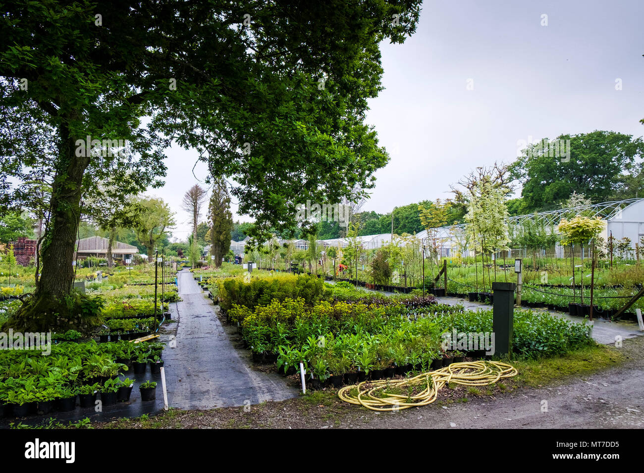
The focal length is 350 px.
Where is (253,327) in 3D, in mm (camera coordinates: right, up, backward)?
(-1288, -1707, -6484)

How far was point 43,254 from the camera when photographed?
7.50 m

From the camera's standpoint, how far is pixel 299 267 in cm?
2580

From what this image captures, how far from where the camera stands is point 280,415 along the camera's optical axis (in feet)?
12.0

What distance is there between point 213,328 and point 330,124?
5859 mm

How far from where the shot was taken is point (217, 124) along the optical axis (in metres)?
5.24

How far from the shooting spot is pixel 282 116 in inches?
221

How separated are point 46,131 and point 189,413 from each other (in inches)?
291

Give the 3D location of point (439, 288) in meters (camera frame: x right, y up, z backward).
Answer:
(4.90, -2.16, -14.40)

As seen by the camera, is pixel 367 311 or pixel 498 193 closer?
pixel 367 311

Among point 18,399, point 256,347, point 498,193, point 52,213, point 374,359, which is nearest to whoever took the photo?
point 18,399

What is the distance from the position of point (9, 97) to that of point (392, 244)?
14.0m

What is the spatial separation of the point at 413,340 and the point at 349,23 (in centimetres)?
554

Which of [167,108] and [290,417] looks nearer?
[290,417]

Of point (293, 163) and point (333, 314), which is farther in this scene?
point (333, 314)

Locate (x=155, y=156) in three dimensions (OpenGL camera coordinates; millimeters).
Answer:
(-4263, 2052, -8859)

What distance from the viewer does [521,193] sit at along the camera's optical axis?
4622cm

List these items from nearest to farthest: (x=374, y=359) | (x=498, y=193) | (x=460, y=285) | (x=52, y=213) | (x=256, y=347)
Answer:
1. (x=374, y=359)
2. (x=256, y=347)
3. (x=52, y=213)
4. (x=498, y=193)
5. (x=460, y=285)

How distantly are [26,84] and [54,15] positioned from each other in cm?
176

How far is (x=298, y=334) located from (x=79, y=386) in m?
3.14

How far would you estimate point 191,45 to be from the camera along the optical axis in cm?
643

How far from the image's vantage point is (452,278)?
17.1 m
